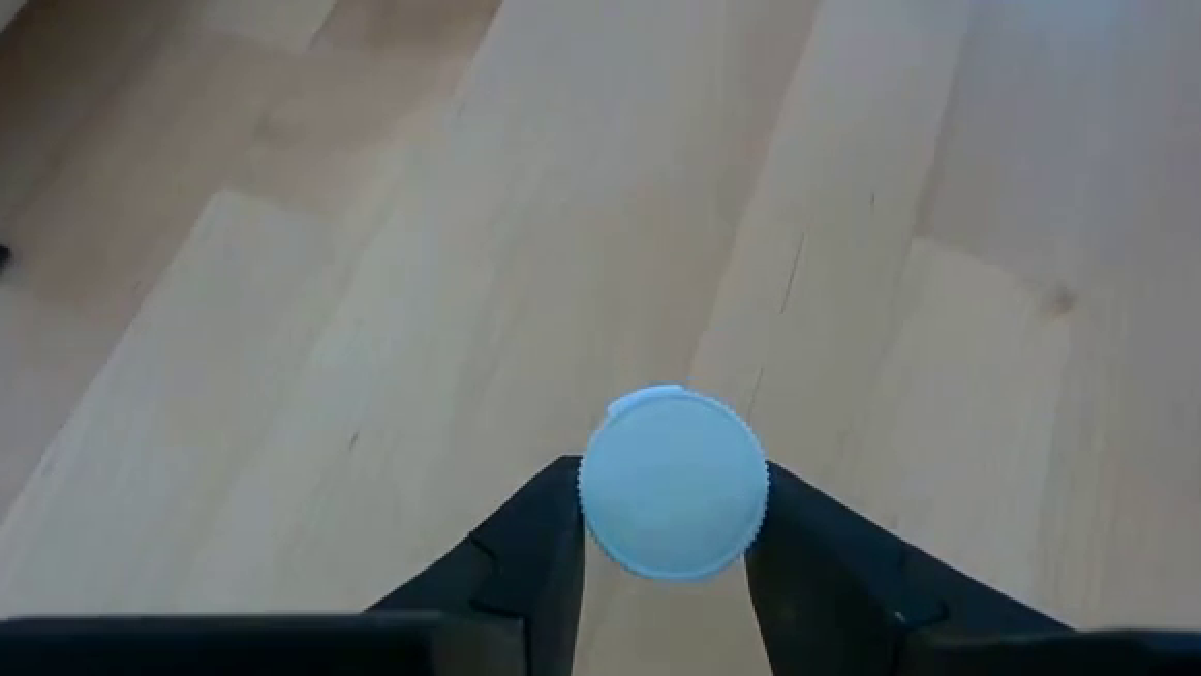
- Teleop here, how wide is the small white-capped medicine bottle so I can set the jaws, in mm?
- 25 millimetres
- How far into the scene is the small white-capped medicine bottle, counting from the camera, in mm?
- 90 millimetres
